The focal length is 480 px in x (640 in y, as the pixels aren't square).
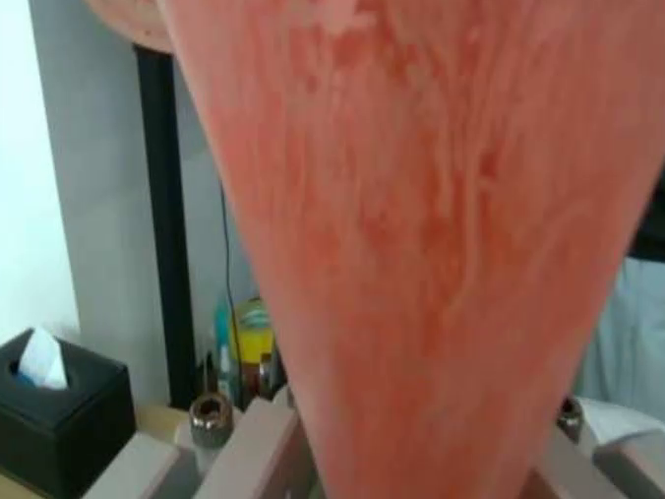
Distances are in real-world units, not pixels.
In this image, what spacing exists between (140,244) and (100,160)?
14.4 centimetres

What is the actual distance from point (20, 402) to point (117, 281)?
261 mm

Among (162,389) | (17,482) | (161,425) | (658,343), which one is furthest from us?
(162,389)

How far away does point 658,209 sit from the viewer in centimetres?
82.1

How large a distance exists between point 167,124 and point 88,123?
119 millimetres

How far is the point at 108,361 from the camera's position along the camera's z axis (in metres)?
0.643

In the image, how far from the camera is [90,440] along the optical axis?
58.3 cm

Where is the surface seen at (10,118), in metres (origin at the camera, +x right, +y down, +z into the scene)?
(-0.465, -0.142, 0.668)

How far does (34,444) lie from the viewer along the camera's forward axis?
54.9cm

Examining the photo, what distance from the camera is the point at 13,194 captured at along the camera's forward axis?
0.703 meters

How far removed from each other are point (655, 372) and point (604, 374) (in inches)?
2.99

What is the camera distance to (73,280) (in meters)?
0.721

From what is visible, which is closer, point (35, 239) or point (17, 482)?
point (17, 482)

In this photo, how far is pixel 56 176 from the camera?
0.676 m

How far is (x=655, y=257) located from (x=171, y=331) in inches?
33.41

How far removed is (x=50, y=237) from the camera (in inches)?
27.72

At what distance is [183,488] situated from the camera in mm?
80

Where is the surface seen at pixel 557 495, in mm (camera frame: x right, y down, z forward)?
(33, 27, 71)

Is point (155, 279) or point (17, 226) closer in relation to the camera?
point (17, 226)

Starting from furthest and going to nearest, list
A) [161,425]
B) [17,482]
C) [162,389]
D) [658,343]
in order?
[162,389] > [658,343] > [161,425] > [17,482]

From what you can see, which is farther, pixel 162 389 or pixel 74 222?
pixel 162 389

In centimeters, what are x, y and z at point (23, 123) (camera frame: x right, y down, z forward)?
(-44.4, -13.6, 66.5)

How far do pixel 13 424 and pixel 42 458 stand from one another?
0.050 metres
